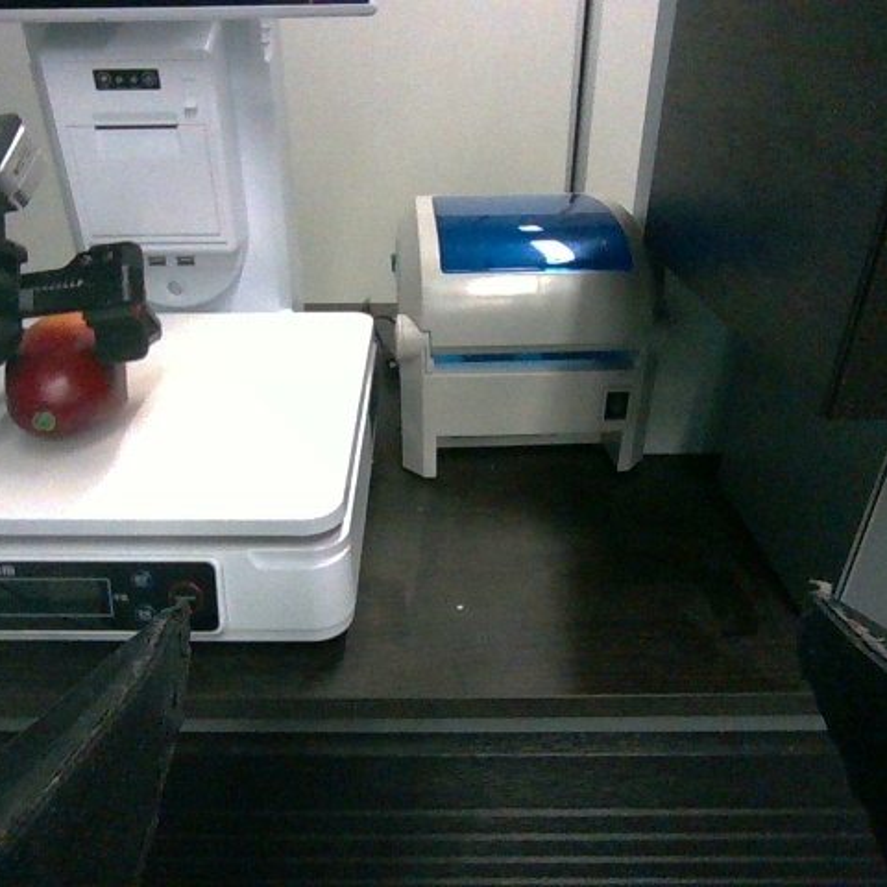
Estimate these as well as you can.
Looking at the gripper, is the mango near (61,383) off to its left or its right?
Left.
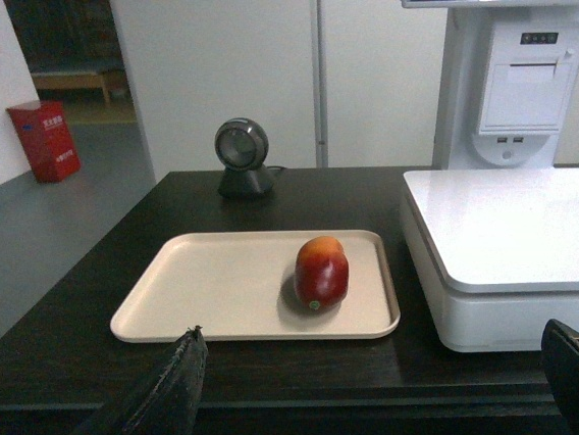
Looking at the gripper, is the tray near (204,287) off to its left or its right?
Left.
